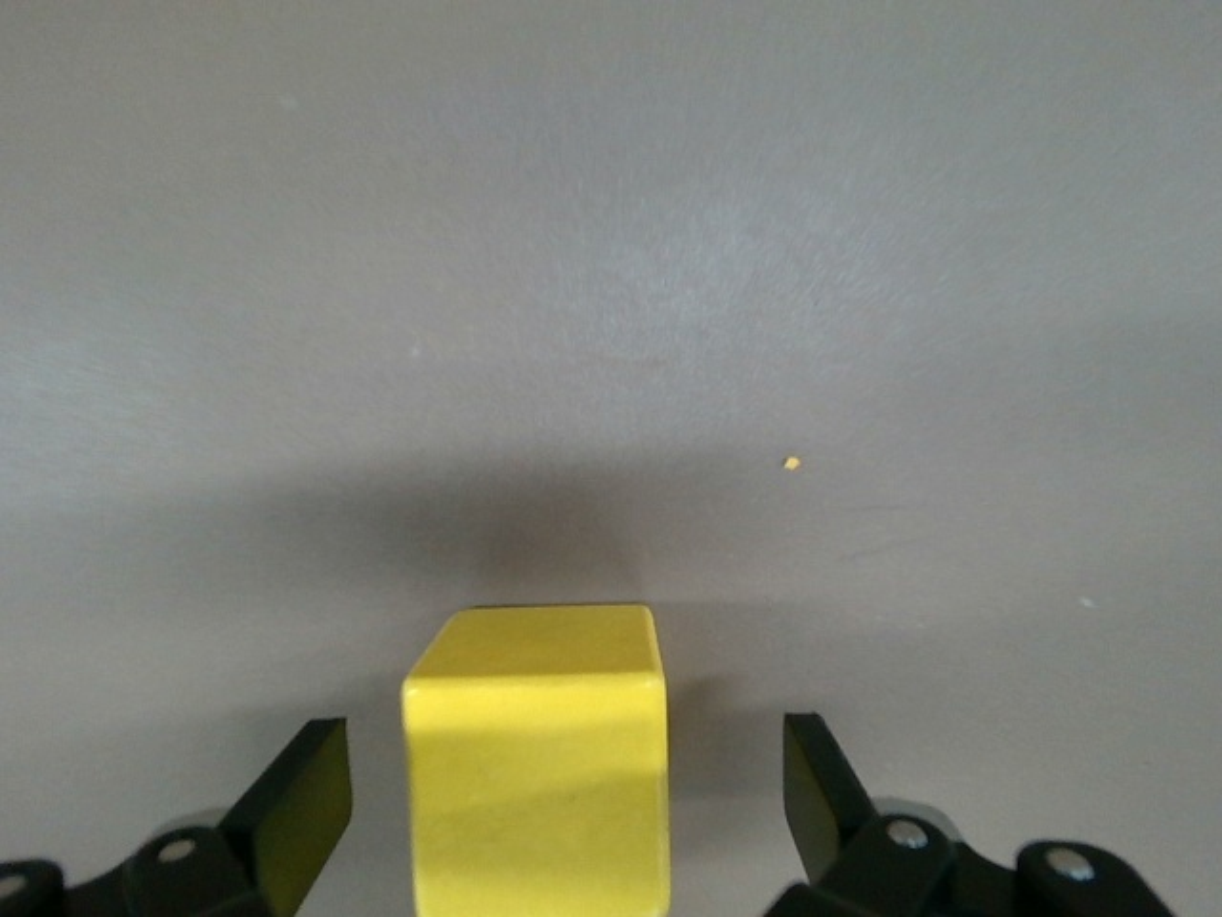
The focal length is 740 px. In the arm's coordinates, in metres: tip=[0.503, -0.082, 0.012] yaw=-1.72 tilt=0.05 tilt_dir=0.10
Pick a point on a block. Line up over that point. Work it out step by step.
Block: pixel (537, 753)
Where the gripper would land: (567, 730)
Gap right in the picture ≈ -0.003 m
Gap up in the picture ≈ 0.010 m, ignoring height (the point only appears below the landing spot because of the viewpoint)
Picture right, in the arm's axes = (cos(yaw), sin(yaw)) = (cos(-1.72), sin(-1.72)) = (-0.149, -0.989)
Picture up, in the arm's axes = (-sin(yaw), cos(yaw)) = (0.989, -0.149)
Move = gap right × picture right + gap up × picture up = -0.003 × (-0.149, -0.989) + 0.010 × (0.989, -0.149) = (0.010, 0.001) m
New position = tip + move = (0.503, -0.082) + (0.010, 0.001) = (0.513, -0.081) m
Distance to move = √(0.010² + 0.001²) = 0.010 m
Lined up already (within 0.02 m)? 0.010 < 0.02, so yes
